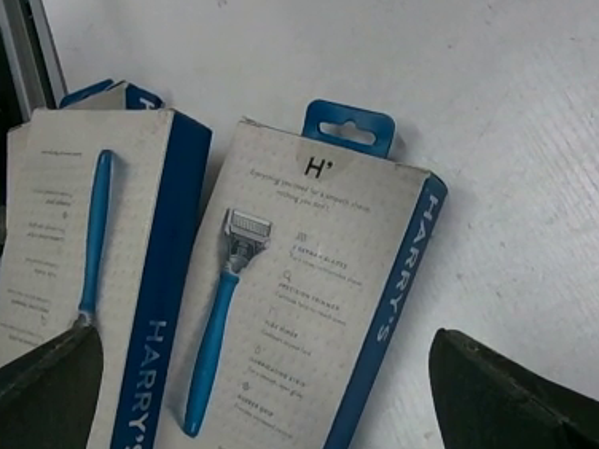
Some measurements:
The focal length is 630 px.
For the spot at pixel (254, 398) and the spot at pixel (39, 362), how much farther from the camera is the first? Tell me briefly.
19.0 cm.
Taking depth into account, what's the distance between the spot at pixel (39, 362) and the spot at pixel (567, 238)? Tell me briefly.
Straight line: 24.3 cm.
In three-dimensional space, how far apart are the spot at pixel (473, 185) and the spot at pixel (70, 386)? Tell me briefly.
It comes to 23.4 cm.
